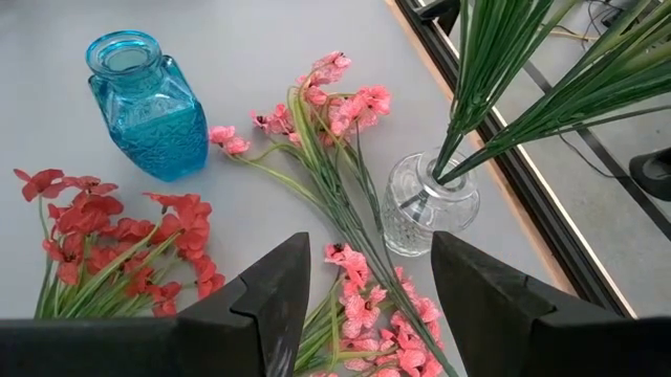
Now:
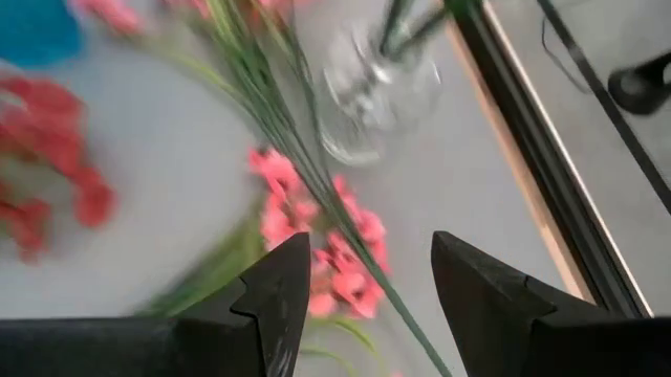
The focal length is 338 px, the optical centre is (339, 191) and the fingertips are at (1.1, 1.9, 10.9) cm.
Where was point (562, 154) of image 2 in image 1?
[577, 237]
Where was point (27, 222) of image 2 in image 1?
[167, 299]
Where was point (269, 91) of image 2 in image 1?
[342, 198]
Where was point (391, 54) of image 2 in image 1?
[442, 179]
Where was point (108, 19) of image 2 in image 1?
[225, 145]
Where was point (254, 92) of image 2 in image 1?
[330, 198]
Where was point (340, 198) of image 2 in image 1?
[401, 285]
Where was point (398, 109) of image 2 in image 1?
[447, 216]
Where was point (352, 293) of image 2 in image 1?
[413, 367]
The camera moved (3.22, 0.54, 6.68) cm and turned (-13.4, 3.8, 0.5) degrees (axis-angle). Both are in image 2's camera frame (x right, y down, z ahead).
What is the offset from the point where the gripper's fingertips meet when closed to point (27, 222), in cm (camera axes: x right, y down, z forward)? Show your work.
Same point in image 1: (167, 299)
Lens distortion: small
With the camera's turn undone = (167, 299) rotated by (13.4, -3.8, -0.5) degrees = (147, 220)
Shift in x = 147 - 27 = 120 px
Pixels from centre = 147 - 339 = -192 px
Depth = (focal length * move right - pixels from centre * move ahead) / shift = (338 * 3.22 - (-192) * 6.68) / 120 = (1088.36 - (-1282.56)) / 120 = 2370.92 / 120 = 19.8 cm
Right of the camera ≈ -18.5 cm
Down from the camera ≈ 1.8 cm
Offset = (right, down, depth) - fingertips = (-18.5, 1.8, 19.8) - (1.1, 1.9, 10.9) = (-19.6, -0.1, 8.9) cm
Would the fingertips close on that exact spot? no
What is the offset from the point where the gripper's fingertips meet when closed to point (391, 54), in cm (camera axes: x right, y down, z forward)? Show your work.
Same point in image 1: (442, 179)
Lens distortion: small
With the camera's turn undone = (442, 179) rotated by (13.4, -3.8, -0.5) degrees = (421, 98)
Shift in y = 98 - 54 = 44 px
Pixels from centre = 98 - 191 = -93 px
Depth = (focal length * move down - pixels from centre * move ahead) / shift = (338 * 0.54 - (-93) * 6.68) / 44 = (182.52 - (-621.24)) / 44 = 803.76 / 44 = 18.3 cm
Right of the camera = (x - centre x) * depth / focal length = (391 - 339) * 18.3 / 338 = 2.8 cm
Down from the camera = (y - centre y) * depth / focal length = (54 - 191) * 18.3 / 338 = -7.4 cm
Offset = (right, down, depth) - fingertips = (2.8, -7.4, 18.3) - (1.1, 1.9, 10.9) = (1.7, -9.3, 7.4) cm
Would the fingertips close on that exact spot? no
